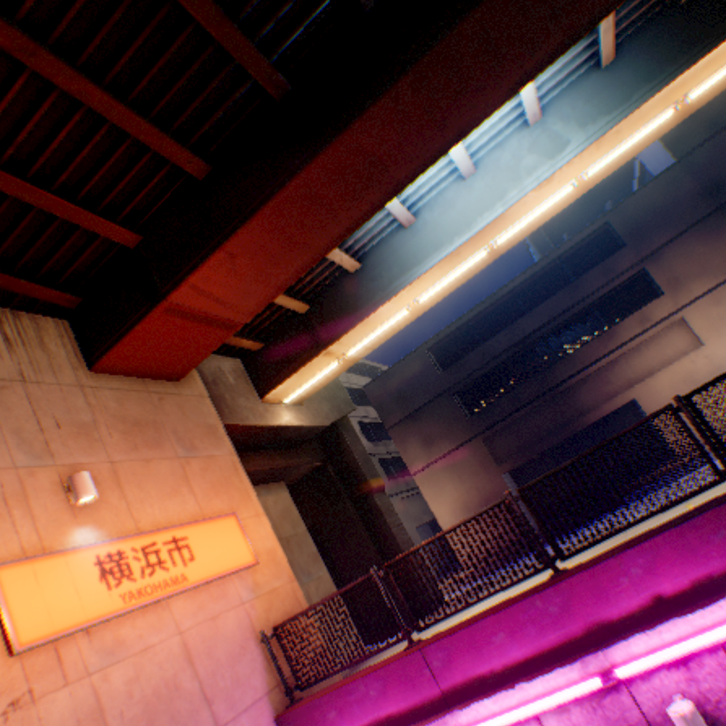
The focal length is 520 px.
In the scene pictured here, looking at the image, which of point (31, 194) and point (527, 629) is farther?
point (31, 194)

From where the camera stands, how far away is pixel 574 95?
11.8 meters

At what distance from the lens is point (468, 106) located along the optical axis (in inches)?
338

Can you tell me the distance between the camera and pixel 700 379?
23.5 metres

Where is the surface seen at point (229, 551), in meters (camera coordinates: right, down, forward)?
(-2.45, 3.50, 9.40)

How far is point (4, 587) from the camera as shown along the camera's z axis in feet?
20.2

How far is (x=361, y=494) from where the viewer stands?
18006mm

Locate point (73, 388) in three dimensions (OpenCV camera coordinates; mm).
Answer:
(-4937, 482, 9066)

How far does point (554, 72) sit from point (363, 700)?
491 inches

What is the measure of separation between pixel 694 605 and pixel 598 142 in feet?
31.7

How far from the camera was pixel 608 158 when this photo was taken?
12284mm

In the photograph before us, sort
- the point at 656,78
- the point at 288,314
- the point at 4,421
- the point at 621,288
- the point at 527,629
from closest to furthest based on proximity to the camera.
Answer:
the point at 527,629 < the point at 4,421 < the point at 656,78 < the point at 288,314 < the point at 621,288

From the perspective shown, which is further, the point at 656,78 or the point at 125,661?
the point at 656,78

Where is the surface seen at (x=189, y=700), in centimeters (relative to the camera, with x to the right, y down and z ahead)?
(-249, 485, 710)

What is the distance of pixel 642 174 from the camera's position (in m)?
31.5

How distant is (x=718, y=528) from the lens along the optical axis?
5771mm

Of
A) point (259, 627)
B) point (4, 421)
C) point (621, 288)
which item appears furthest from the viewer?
point (621, 288)

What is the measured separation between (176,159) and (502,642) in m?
8.51

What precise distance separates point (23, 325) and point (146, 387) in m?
2.33

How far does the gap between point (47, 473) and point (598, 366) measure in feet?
79.5

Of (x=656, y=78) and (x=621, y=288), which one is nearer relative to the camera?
(x=656, y=78)

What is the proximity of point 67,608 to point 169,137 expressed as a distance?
668 cm

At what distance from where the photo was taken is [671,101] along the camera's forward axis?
38.2 ft
